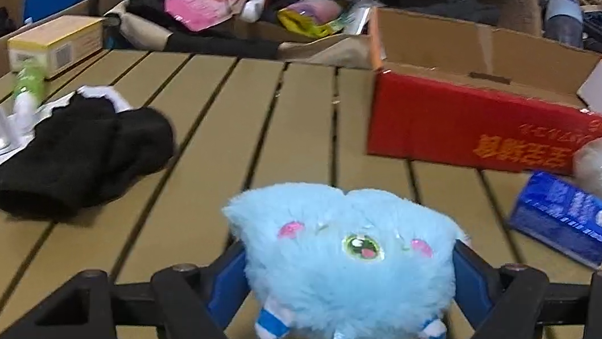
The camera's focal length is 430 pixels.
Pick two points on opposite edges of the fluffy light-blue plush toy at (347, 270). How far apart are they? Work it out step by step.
Actual size ≈ 6.6 cm
Edge pixels: (246, 261), (455, 281)
Size in pixels = √((455 − 246)² + (281 − 261)²) = 210 px
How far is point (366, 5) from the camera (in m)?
0.614
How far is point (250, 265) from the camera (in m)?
0.128
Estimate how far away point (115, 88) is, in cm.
39.4
